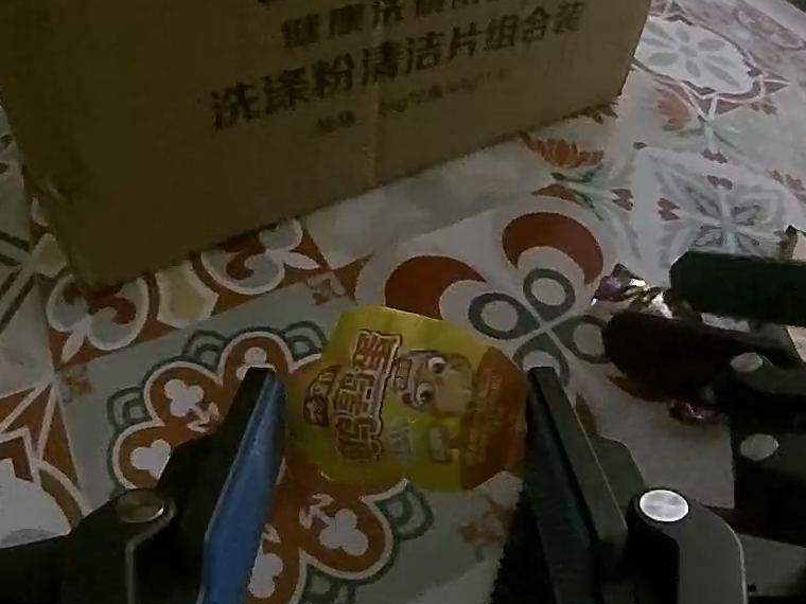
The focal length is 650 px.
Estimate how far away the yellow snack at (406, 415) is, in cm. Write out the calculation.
Real size ≈ 3.0 cm
Edges: (401, 476), (417, 315)
Apparent size = √((417 - 401)² + (476 - 315)²) = 162 px
Depth = focal length · real size / apparent size = 650 · 3.0 / 162 = 12.0 cm
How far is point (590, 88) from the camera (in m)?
0.25
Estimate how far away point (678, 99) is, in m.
0.28
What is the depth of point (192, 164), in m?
0.17
